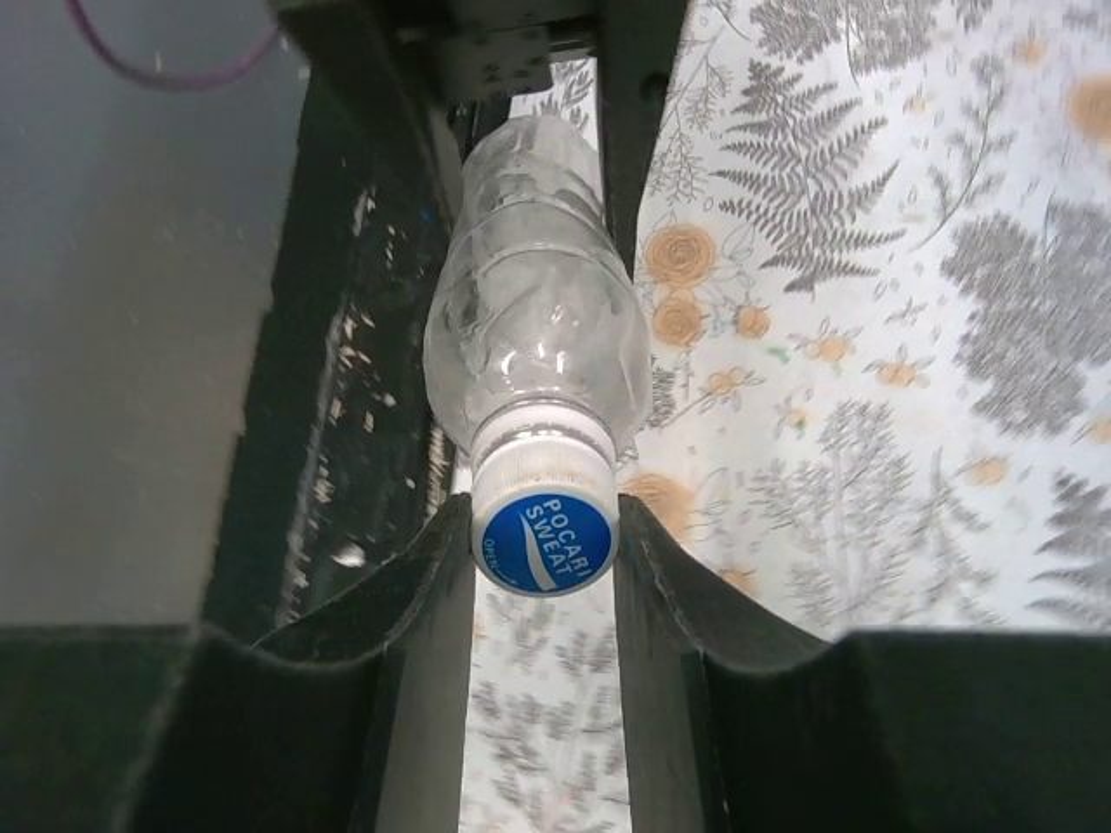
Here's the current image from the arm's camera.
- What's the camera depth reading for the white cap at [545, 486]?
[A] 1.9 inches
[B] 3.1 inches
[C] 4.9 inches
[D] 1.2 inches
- [C]
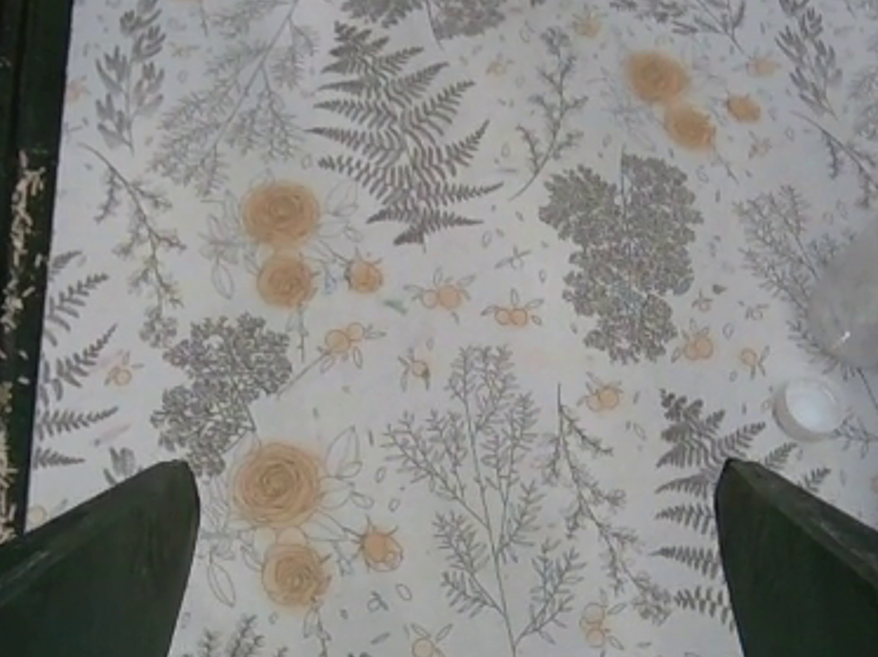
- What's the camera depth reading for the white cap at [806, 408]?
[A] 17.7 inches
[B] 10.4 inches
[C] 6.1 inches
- [A]
